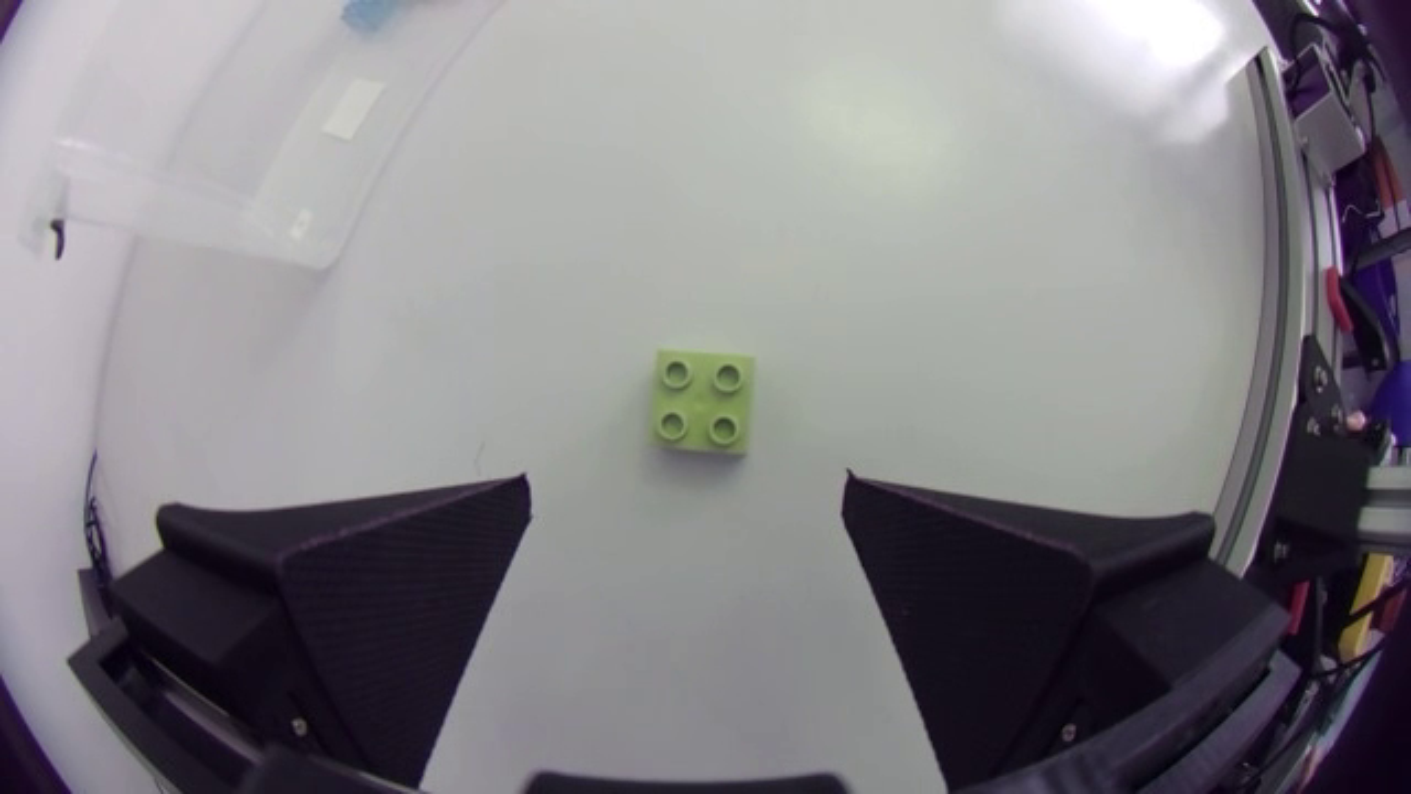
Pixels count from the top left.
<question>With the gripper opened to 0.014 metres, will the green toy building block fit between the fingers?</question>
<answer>No</answer>
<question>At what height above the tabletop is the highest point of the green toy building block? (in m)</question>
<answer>~0.021 metres</answer>
